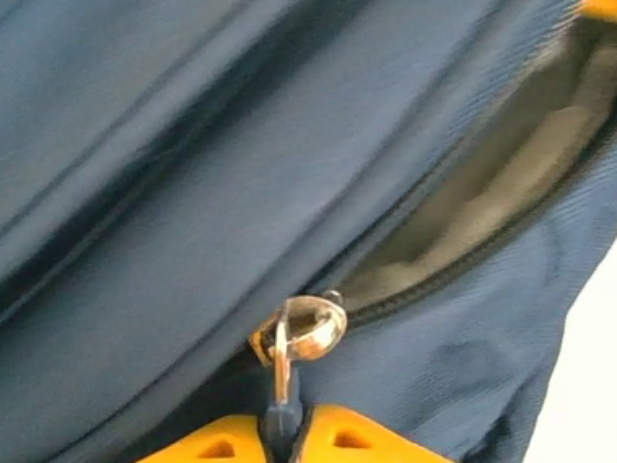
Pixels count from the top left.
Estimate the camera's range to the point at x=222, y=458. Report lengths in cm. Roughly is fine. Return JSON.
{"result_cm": 8}
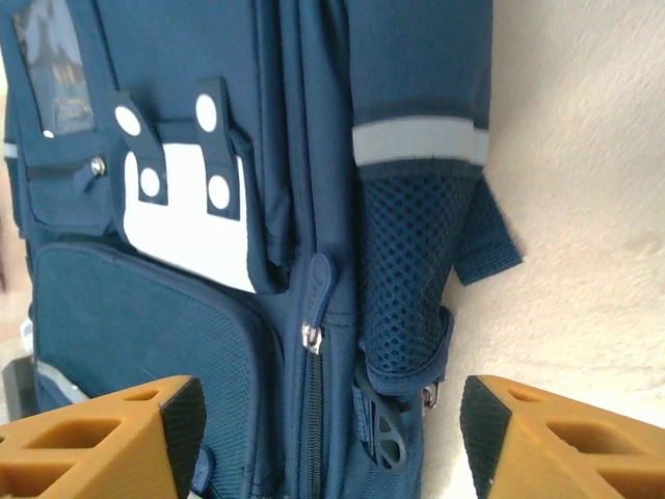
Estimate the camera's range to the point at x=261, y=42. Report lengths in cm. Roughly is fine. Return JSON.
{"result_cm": 14}
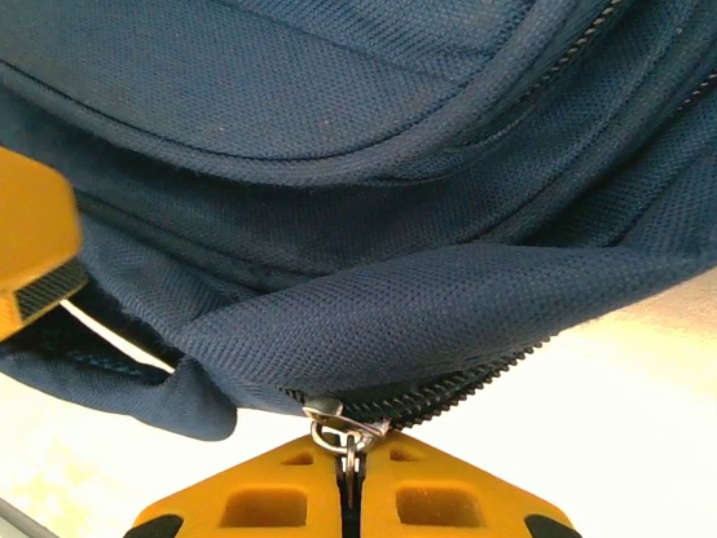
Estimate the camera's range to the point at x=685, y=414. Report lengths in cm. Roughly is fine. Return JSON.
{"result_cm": 14}
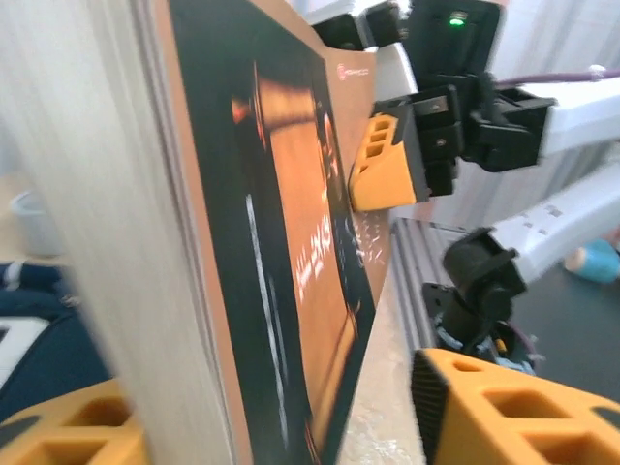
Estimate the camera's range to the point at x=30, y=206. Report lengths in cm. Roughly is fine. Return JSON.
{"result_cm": 52}
